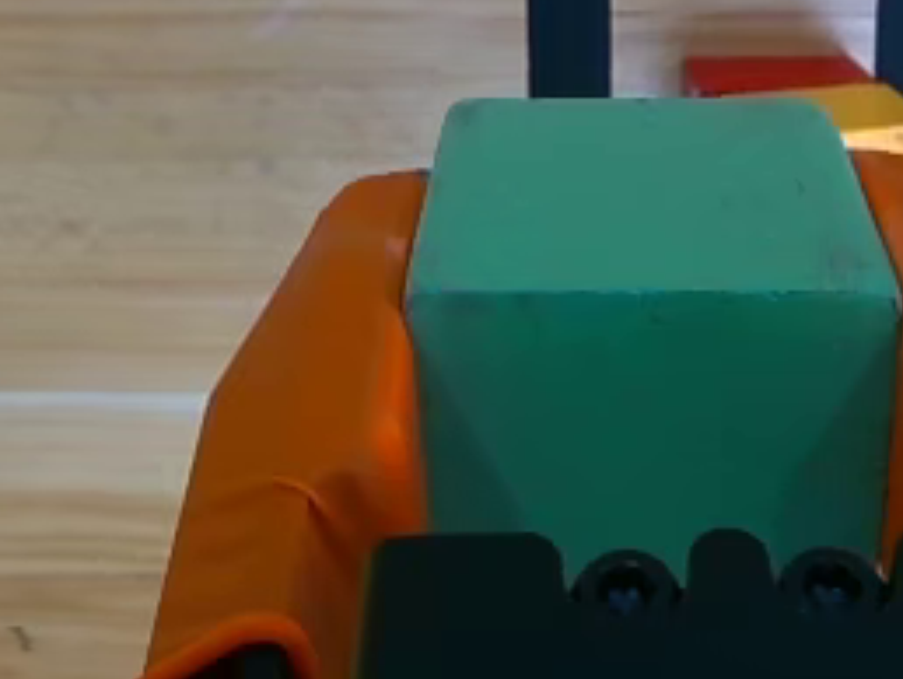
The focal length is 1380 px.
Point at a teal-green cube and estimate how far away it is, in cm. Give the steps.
Pixel: (659, 379)
Opposite edges: (414, 336), (897, 336)
Apparent size = 897 - 414 = 483 px
True size: about 4.0 cm
Depth = focal length * true size / apparent size = 1380 * 4.0 / 483 = 11.4 cm
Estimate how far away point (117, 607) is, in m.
0.363
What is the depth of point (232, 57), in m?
0.330
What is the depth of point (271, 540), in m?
0.091
